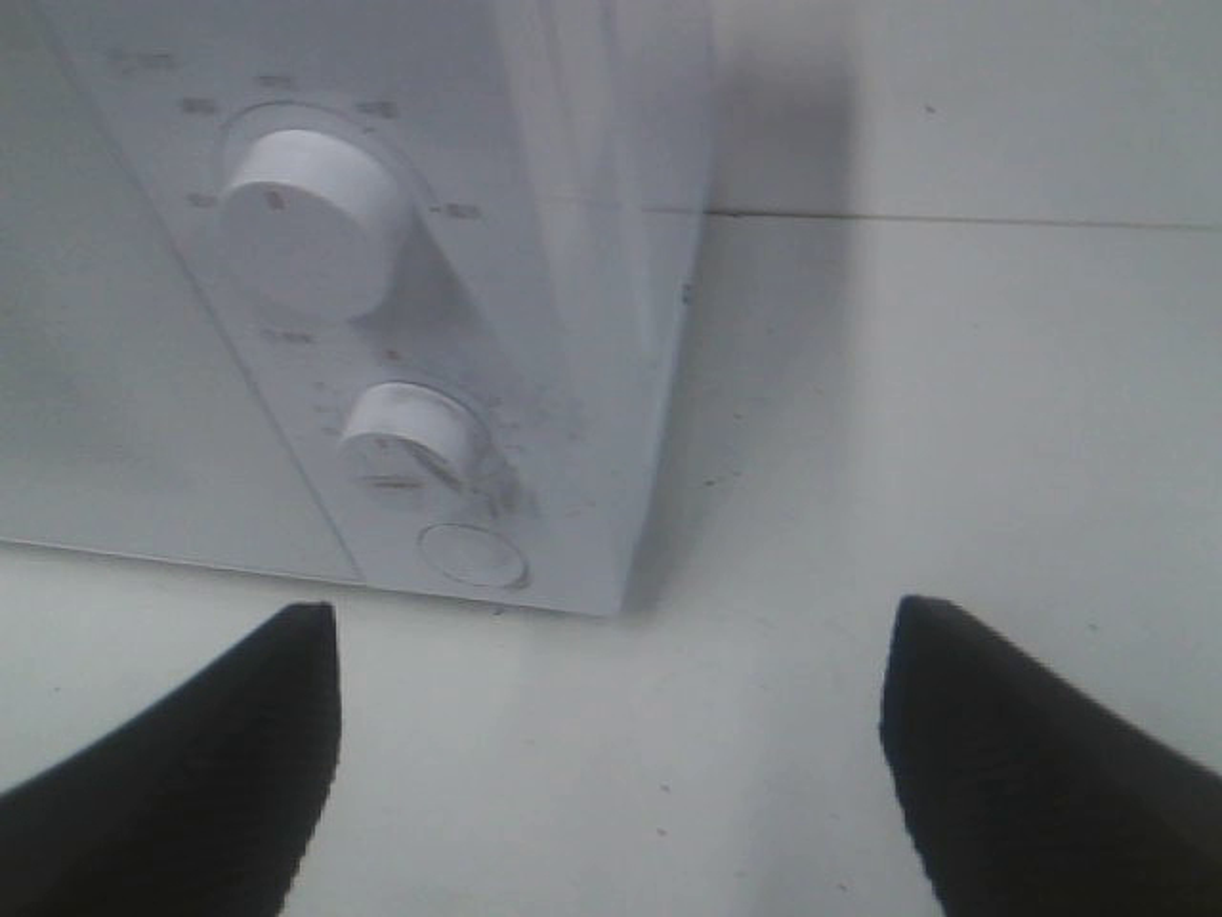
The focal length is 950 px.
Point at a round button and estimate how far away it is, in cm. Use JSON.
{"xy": [316, 218], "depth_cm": 18.9}
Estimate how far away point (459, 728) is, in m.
0.320
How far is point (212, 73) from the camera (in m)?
0.188
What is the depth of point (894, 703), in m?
0.118
